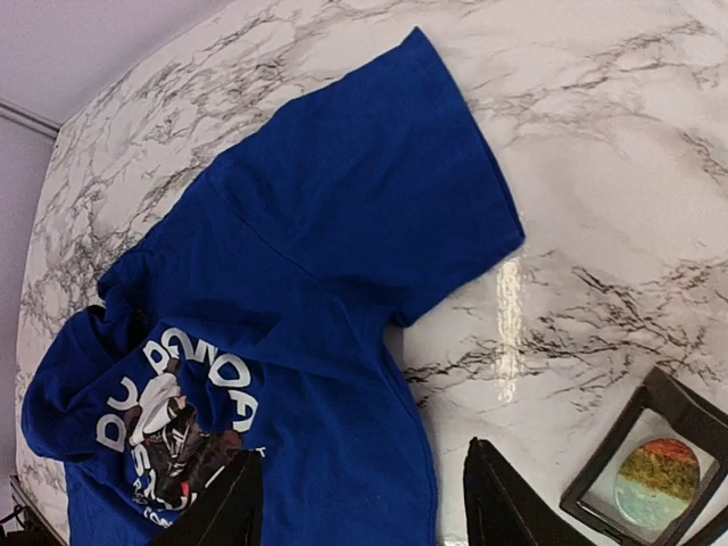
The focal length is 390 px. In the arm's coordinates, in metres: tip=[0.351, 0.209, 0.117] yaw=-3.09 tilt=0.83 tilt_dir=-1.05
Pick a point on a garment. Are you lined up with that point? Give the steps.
Garment: pixel (337, 222)
Going straight down, the gripper lands at: (451, 420)
Gap right in the picture ≈ -0.061 m
Gap up in the picture ≈ 0.116 m
Picture right, in the arm's axes = (cos(yaw), sin(yaw)) = (cos(-3.09), sin(-3.09)) = (-0.999, -0.052)
Picture up, in the arm's axes = (-sin(yaw), cos(yaw)) = (0.052, -0.999)
Move = gap right × picture right + gap up × picture up = -0.061 × (-0.999, -0.052) + 0.116 × (0.052, -0.999) = (0.067, -0.113) m
Goal = tip + move = (0.351, 0.209) + (0.067, -0.113) = (0.418, 0.096) m
Length of the move = √(0.067² + (-0.113)²) = 0.131 m
Lined up (within 0.02 m)? 0.131 ≥ 0.02, so no
